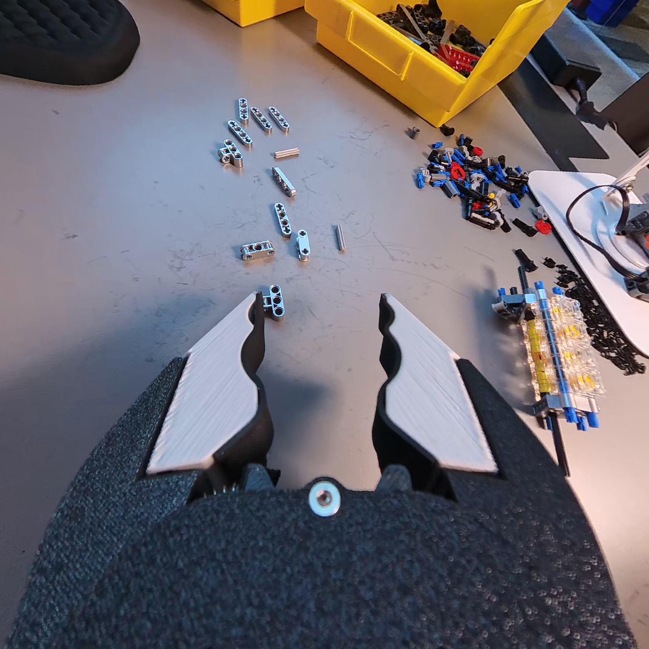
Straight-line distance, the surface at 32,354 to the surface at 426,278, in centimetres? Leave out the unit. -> 25.4
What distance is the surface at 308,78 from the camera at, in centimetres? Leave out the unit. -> 29.9
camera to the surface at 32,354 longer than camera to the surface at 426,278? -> No.
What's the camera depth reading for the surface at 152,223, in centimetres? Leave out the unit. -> 18.9
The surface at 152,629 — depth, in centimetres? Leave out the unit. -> 3.8
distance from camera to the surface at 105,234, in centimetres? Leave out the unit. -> 17.8
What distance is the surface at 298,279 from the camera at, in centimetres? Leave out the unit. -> 19.5
